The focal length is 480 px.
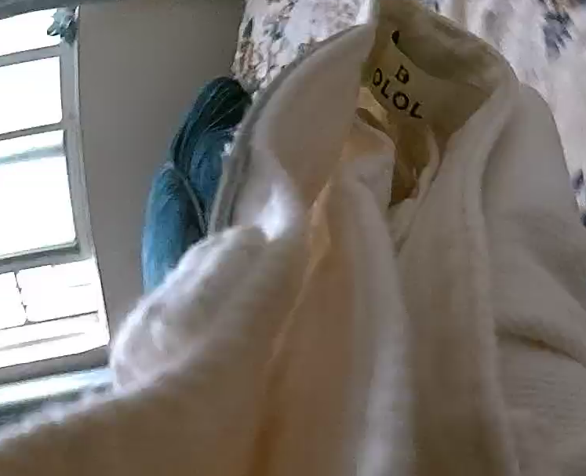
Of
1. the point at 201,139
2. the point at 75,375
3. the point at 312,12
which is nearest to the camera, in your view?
the point at 312,12

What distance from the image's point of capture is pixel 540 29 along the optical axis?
415 millimetres

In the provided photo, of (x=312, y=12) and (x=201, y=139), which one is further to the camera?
(x=201, y=139)

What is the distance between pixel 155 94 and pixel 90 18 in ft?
1.246

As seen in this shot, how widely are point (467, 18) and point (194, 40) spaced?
1257 mm

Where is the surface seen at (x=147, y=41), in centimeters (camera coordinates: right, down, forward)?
(-49.9, -69.2, 150.9)

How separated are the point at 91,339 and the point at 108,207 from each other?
0.788 meters

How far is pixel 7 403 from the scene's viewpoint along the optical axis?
74.97 inches

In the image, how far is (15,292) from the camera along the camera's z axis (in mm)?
2001

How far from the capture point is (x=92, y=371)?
7.104ft

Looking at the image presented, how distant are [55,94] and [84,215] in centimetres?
50.5

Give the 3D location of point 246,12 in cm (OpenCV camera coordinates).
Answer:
(-13.4, -61.5, 119.6)

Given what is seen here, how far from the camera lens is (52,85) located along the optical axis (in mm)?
1615

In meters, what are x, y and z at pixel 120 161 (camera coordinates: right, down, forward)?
(-0.642, -0.305, 1.710)

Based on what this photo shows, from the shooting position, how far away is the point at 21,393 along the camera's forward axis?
6.481ft

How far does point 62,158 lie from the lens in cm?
177.4

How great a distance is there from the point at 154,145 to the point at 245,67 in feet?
2.032

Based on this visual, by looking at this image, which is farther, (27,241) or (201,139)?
(27,241)

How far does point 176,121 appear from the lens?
1702 millimetres

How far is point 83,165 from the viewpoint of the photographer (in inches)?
65.52

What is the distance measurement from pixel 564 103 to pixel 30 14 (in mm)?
1712

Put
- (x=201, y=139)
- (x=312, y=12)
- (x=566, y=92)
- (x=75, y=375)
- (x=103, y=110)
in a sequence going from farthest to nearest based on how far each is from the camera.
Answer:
(x=75, y=375) → (x=103, y=110) → (x=201, y=139) → (x=312, y=12) → (x=566, y=92)

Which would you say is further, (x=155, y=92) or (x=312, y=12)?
(x=155, y=92)
